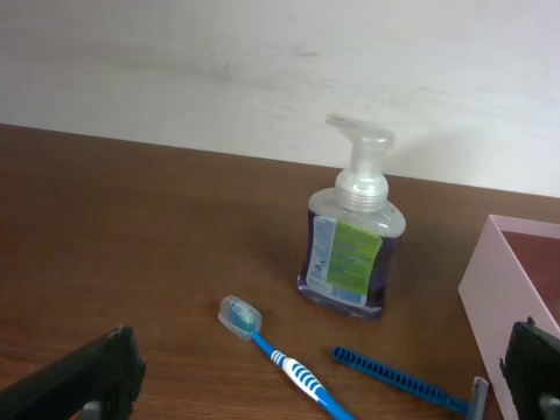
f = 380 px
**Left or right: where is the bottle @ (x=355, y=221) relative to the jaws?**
Confirmed: right.

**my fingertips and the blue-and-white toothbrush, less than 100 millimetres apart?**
No

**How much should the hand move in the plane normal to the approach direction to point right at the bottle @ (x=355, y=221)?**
The gripper should go 22 millimetres right and 63 millimetres down.

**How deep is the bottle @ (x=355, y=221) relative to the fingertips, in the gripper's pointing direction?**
About 188 millimetres, forward only.

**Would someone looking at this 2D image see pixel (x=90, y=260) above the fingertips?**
Yes.

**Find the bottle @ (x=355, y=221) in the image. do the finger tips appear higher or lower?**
The finger tips are lower in the image.

